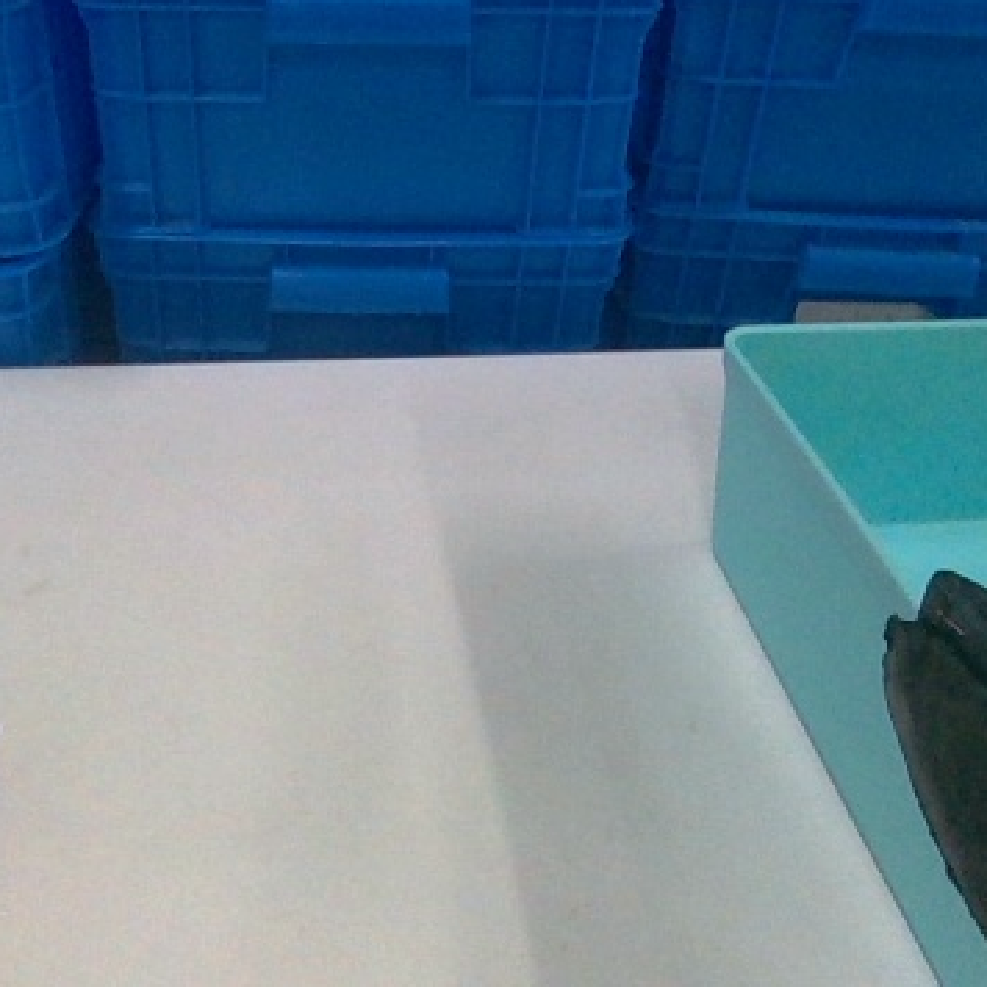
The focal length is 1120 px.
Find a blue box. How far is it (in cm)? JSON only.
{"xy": [201, 295], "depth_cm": 65.8}
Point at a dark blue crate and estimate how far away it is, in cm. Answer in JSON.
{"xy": [835, 79], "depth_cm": 63.4}
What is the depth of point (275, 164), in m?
0.62
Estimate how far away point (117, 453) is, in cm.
54.4
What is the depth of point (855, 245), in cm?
68.0
